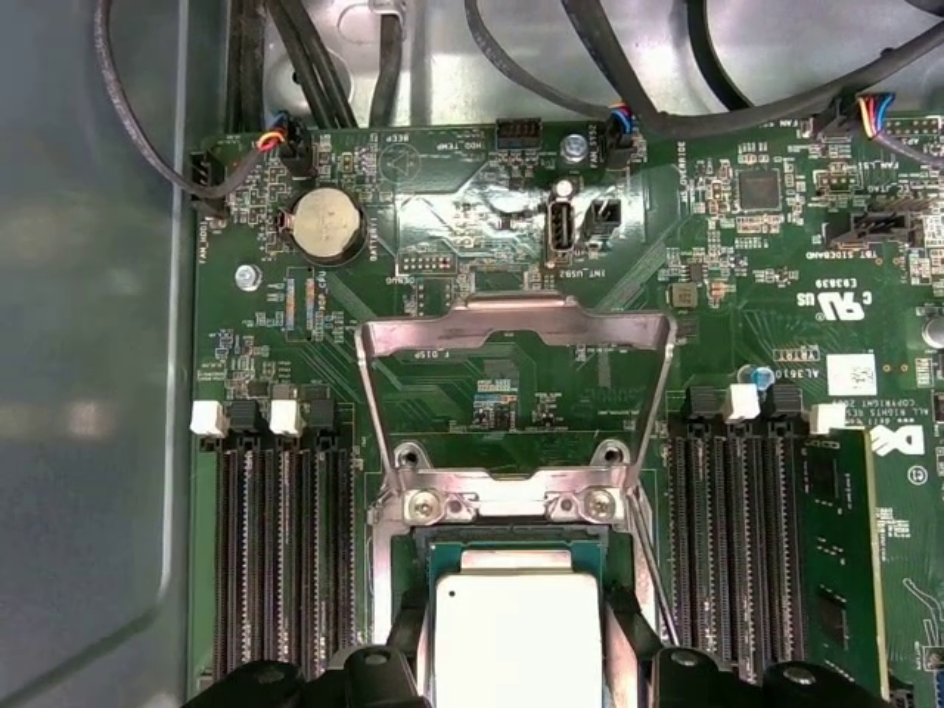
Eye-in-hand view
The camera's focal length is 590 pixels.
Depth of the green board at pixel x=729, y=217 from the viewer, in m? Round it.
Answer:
0.16 metres
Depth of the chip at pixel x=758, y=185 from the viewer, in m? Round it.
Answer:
0.16 metres
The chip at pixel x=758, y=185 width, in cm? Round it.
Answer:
1 centimetre
